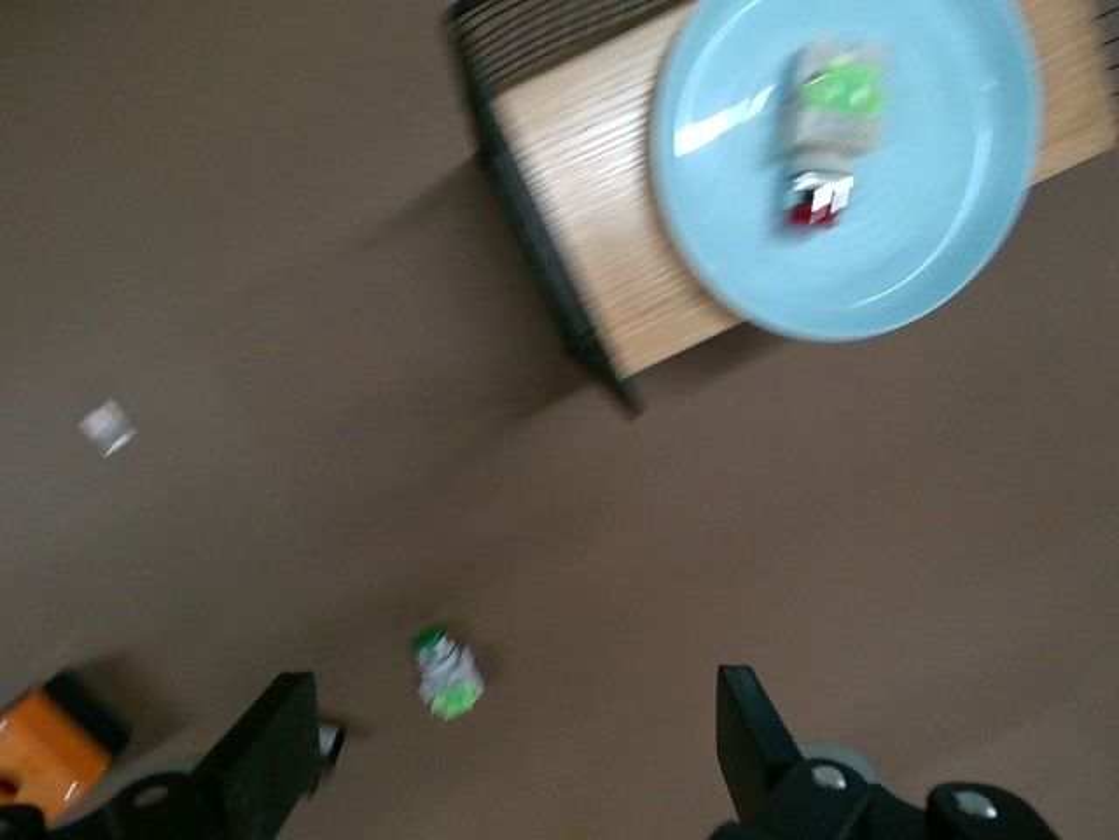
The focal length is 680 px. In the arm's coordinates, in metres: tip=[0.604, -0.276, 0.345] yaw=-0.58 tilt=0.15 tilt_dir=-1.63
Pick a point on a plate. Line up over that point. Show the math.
Plate: pixel (938, 196)
Going straight down, the gripper lands at: (514, 407)
Offset right in the image ≈ 0.222 m
Offset up in the image ≈ 0.134 m
Image right, in the arm's axes = (cos(yaw), sin(yaw)) = (cos(-0.58), sin(-0.58)) = (0.836, -0.548)
Image up, in the arm's axes = (-sin(yaw), cos(yaw)) = (0.548, 0.836)
Move = offset right × image right + offset up × image up = 0.222 × (0.836, -0.548) + 0.134 × (0.548, 0.836) = (0.259, -0.010) m
New position = tip + move = (0.604, -0.276) + (0.259, -0.010) = (0.863, -0.286) m
Length of the move = √(0.259² + (-0.010)²) = 0.259 m
Lined up before the move (within 0.02 m)? 0.259 ≥ 0.02, so no
